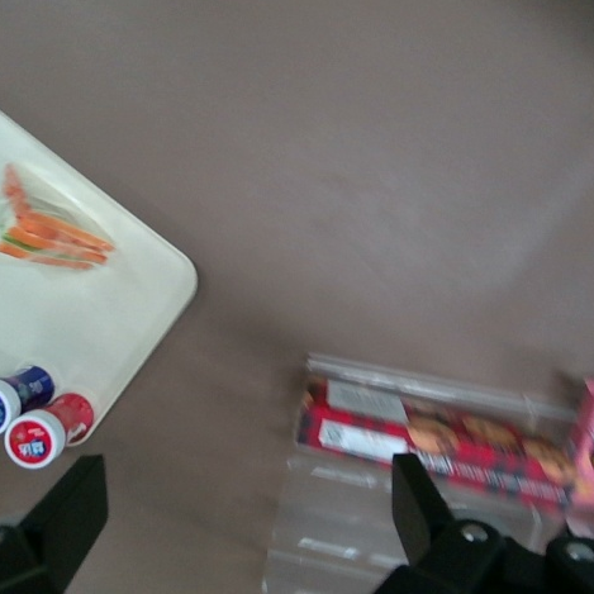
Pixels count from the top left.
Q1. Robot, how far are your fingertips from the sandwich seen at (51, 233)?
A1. 40.6 cm.

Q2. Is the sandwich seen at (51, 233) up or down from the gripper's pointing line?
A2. Up.

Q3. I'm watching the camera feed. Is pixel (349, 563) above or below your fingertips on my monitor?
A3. Below.

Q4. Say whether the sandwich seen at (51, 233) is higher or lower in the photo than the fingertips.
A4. Higher.

